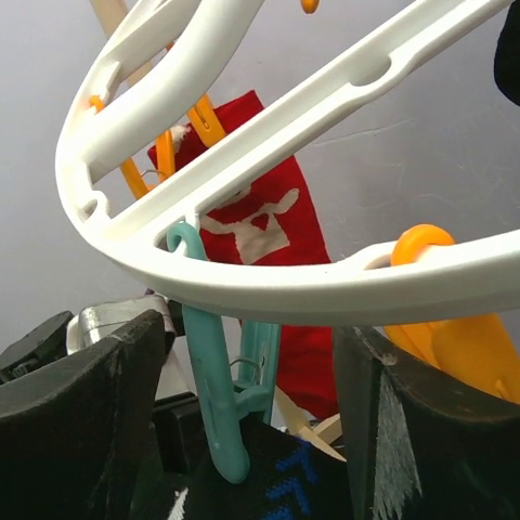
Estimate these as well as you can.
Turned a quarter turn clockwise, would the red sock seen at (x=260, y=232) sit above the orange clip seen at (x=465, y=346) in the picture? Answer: yes
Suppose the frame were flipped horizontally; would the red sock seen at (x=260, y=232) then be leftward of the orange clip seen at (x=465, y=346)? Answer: no
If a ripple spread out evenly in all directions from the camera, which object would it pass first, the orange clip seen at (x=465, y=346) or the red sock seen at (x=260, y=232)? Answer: the orange clip
